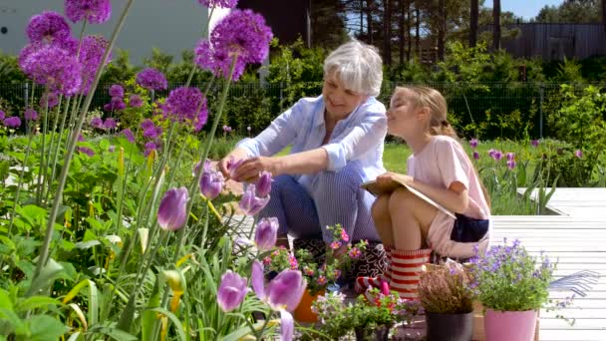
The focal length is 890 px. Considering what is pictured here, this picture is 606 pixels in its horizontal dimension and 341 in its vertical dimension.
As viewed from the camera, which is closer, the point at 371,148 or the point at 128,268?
the point at 128,268

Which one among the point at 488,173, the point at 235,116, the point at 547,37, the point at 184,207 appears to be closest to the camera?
the point at 184,207

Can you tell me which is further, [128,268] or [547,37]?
[547,37]

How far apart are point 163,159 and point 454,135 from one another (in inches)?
61.7

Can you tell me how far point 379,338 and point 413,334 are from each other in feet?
0.70

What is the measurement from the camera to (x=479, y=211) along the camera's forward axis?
113 inches

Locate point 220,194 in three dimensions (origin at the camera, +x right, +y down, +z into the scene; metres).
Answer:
(-0.25, 0.07, 2.66)

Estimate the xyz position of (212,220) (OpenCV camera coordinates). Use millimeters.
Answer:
(-296, 165, 2914)

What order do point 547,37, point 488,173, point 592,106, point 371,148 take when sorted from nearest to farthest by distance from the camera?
point 371,148, point 488,173, point 592,106, point 547,37

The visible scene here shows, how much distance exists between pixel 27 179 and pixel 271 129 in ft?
3.38

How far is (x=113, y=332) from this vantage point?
4.36ft

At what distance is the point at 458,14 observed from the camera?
33625 mm

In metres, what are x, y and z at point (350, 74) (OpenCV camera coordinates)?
(0.16, -0.33, 3.04)

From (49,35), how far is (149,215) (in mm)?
481

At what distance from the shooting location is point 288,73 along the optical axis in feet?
49.8

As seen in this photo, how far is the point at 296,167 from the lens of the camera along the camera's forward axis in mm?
2783

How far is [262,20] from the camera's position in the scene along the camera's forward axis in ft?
4.82

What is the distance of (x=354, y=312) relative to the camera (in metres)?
2.24

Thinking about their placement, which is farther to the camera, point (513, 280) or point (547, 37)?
point (547, 37)

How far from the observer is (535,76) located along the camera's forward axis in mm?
17031

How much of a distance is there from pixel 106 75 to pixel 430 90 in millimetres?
11962

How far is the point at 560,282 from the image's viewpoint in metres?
2.47

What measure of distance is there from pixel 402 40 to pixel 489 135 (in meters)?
20.1
